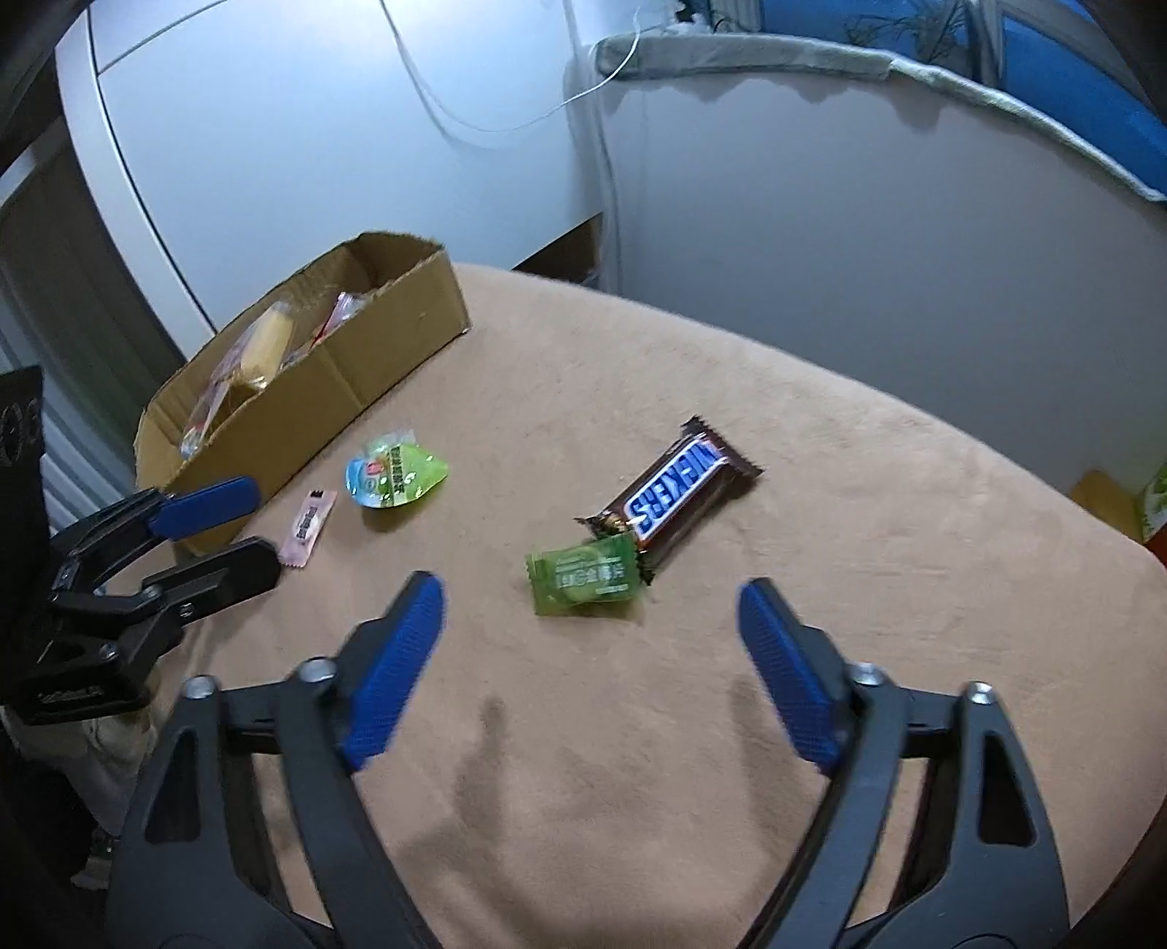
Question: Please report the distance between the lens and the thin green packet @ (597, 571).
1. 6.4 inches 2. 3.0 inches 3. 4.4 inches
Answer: 1

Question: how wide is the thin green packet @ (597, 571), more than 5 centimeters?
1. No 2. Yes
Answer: 1

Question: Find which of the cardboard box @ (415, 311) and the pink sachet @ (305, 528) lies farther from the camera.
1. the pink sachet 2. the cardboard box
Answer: 2

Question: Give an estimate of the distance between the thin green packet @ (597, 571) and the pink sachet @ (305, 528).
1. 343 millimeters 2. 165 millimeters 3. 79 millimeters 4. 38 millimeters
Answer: 2

